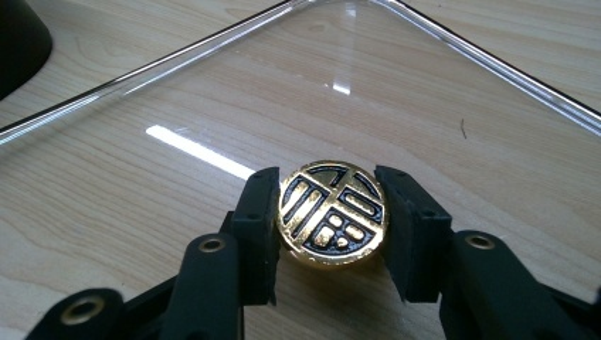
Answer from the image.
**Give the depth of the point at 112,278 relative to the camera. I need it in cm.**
10.9

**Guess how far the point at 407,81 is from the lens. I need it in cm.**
15.4

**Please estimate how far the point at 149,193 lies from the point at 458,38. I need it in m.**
0.174

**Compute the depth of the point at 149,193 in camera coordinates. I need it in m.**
0.127

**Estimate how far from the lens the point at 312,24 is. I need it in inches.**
7.2

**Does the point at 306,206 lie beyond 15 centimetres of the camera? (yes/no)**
No.

